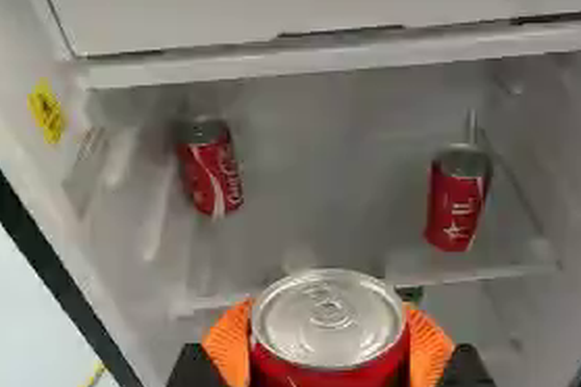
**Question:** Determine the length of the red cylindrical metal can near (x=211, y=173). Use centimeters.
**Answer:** 11.2 cm

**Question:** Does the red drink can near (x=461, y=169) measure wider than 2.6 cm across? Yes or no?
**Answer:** yes

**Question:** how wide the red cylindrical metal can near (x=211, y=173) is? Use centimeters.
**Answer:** 5.7 cm

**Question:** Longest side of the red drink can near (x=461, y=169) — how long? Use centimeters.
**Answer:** 10.9 cm

